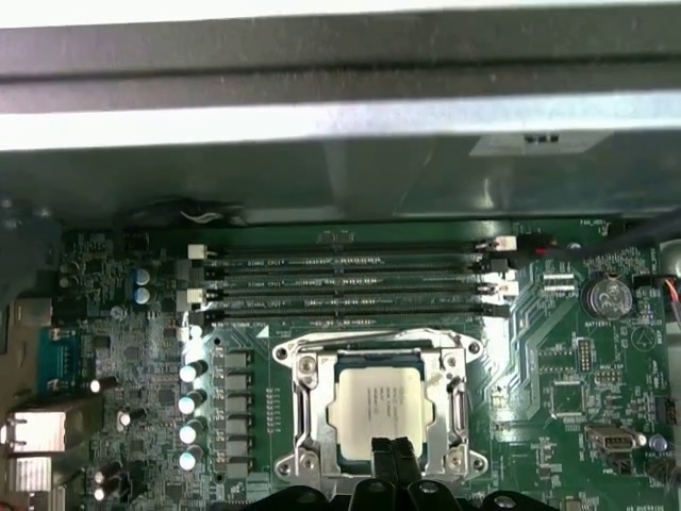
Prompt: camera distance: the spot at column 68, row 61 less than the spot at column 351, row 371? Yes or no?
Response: yes

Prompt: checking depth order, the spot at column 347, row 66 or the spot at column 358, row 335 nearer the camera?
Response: spot at column 347, row 66

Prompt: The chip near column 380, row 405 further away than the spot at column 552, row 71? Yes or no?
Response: yes

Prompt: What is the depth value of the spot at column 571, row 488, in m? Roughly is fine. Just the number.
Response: 0.20

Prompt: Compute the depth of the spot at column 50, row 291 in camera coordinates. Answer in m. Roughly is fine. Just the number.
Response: 0.20

